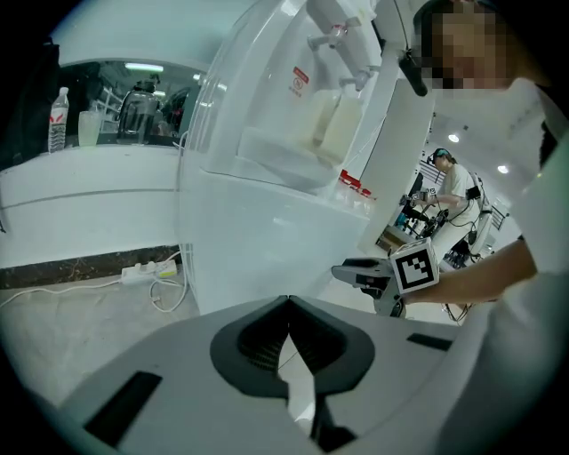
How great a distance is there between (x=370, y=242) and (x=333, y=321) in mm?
1355

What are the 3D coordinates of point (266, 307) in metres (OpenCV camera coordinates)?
(-0.014, 0.055, 0.085)

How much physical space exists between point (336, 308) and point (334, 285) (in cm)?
64.6

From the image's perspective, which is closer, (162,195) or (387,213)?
(162,195)

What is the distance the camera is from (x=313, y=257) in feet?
0.816

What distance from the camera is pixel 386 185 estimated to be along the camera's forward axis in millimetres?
1018

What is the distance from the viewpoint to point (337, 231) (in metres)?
0.238

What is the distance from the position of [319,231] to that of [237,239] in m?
0.131

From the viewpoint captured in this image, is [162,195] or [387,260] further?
[162,195]

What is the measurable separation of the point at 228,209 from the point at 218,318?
0.406ft

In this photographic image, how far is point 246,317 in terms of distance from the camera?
0.233 ft

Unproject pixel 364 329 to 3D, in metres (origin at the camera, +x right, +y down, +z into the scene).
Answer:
(0.041, 0.053, 0.055)

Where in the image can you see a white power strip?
(146,269)

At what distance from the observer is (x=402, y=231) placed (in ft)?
6.233

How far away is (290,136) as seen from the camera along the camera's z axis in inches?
5.59

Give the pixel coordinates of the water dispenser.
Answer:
(239, 221)

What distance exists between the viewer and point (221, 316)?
0.229 ft

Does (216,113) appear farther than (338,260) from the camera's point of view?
No

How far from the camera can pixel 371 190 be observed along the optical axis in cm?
111.1
